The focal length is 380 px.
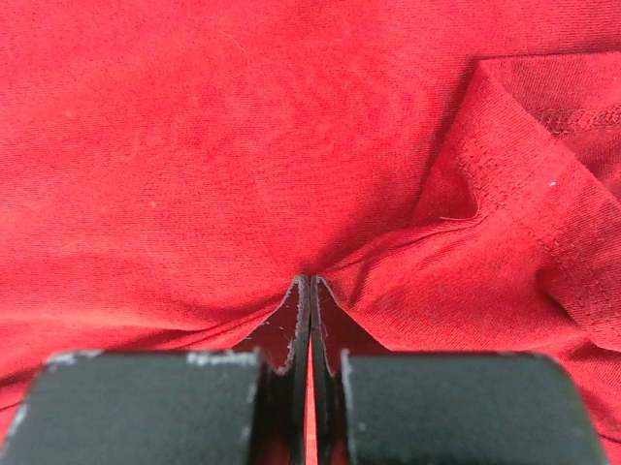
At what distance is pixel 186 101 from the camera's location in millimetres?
124

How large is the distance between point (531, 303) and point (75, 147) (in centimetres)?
17.1

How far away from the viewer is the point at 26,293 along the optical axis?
0.487ft

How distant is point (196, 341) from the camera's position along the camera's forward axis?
0.504 ft

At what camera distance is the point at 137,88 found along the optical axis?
0.396 ft

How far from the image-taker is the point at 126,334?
159 mm

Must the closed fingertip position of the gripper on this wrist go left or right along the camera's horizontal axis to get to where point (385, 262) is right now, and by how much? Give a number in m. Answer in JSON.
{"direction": "right", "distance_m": 0.027}

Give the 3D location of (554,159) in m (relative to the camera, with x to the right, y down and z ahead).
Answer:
(0.076, -0.025, 0.119)

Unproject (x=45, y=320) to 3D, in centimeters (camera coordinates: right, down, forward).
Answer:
(-11.3, 3.5, 15.7)

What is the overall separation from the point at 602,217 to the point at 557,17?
65 mm

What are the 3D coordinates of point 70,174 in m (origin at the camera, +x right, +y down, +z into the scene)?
(-0.087, -0.022, 0.134)

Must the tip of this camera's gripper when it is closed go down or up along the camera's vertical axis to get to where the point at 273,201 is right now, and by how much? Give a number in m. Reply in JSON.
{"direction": "up", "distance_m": 0.032}

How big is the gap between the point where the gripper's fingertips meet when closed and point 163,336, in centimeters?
6.6

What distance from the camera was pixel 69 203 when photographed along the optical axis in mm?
138

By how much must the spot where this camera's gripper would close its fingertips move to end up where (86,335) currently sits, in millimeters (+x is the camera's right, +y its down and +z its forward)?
(-95, 23, 11)

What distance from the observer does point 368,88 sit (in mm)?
124

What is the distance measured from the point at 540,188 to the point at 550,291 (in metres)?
0.04

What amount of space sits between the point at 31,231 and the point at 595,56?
20.3cm

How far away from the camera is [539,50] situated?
12.2 centimetres

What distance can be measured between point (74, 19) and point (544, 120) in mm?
150

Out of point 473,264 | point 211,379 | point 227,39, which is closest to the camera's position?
point 211,379

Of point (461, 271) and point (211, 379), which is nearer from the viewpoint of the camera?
point (211, 379)

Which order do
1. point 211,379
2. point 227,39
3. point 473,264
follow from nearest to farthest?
1. point 211,379
2. point 227,39
3. point 473,264

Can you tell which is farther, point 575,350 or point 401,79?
point 575,350

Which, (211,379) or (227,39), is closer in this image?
(211,379)

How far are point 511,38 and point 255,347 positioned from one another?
122 mm

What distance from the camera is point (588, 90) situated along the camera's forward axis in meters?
0.12
